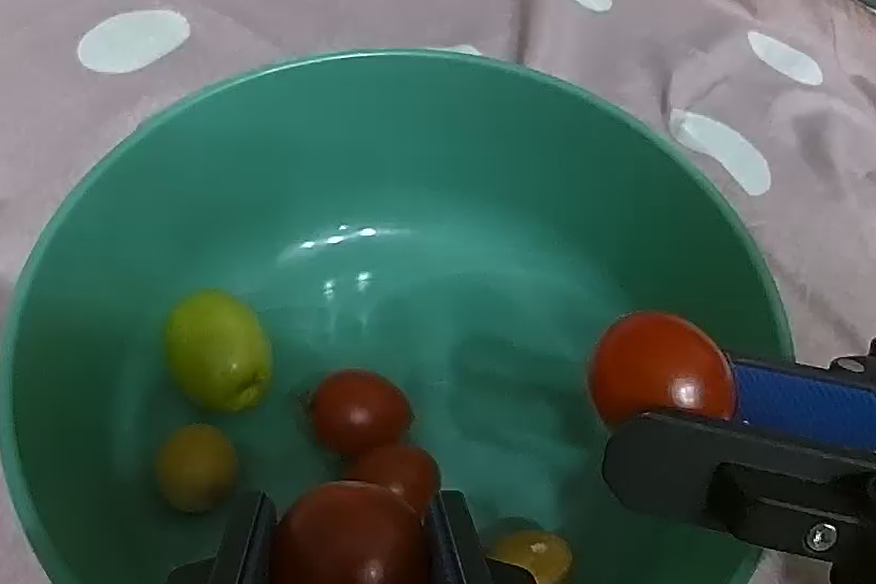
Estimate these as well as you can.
The physical width of the green fruit at 217,344 comes out to 34 mm.
The range from the camera to the green bowl is 249 mm.
The direct distance between the green fruit at 217,344 and the dark red tomato at 349,557 works out to 115 mm.
